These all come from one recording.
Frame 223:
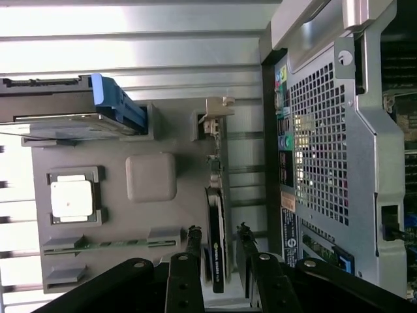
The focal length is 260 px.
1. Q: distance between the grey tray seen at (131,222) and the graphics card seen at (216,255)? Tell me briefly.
It's about 118 mm.
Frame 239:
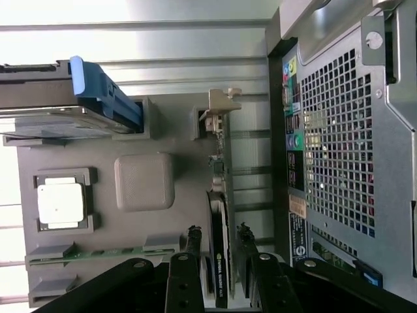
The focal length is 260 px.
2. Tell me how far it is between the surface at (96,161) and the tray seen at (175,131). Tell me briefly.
I get 87 mm.
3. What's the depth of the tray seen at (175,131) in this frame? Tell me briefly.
The camera is 269 mm from the tray seen at (175,131).
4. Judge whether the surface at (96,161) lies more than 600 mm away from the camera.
No.
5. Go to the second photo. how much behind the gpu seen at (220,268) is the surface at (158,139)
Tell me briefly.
The surface at (158,139) sits 69 mm further back.
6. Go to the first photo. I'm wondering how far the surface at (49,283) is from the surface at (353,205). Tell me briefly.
It's about 296 mm.
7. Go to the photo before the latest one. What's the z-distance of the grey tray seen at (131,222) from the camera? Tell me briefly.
291 mm, roughly.
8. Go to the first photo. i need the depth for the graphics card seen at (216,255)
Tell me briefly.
That's 222 mm.
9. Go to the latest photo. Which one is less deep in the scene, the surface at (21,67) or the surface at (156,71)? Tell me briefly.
The closer one is the surface at (21,67).
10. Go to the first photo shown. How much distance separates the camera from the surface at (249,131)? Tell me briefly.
It's roughly 303 mm from the lens.
